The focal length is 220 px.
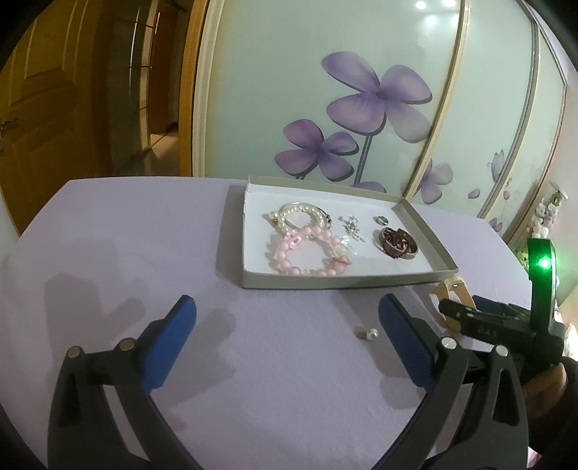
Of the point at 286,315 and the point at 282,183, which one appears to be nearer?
the point at 286,315

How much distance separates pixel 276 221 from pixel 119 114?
6.795 ft

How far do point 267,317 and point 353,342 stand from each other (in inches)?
3.27

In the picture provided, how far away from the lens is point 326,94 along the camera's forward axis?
555mm

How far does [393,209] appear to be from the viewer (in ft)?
1.284

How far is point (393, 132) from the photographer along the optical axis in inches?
25.72

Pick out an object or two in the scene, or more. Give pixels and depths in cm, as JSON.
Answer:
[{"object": "small pearl stud earring", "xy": [367, 333], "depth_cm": 18.5}]

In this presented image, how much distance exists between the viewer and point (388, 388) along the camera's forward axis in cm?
14.6

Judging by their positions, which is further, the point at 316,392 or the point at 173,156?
the point at 173,156

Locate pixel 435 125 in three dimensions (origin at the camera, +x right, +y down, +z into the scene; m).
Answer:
(0.558, -0.417, 0.624)

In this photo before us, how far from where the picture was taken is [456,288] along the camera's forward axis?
23.1 centimetres

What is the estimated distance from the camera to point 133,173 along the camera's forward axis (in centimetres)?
174.9

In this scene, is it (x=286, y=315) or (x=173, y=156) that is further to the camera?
(x=173, y=156)

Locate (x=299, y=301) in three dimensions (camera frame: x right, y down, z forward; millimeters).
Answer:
(11, 63, 206)

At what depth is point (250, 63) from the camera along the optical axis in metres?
0.467

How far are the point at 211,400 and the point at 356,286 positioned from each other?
178 millimetres

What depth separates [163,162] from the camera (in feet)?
6.565

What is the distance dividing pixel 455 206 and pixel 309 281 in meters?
1.226
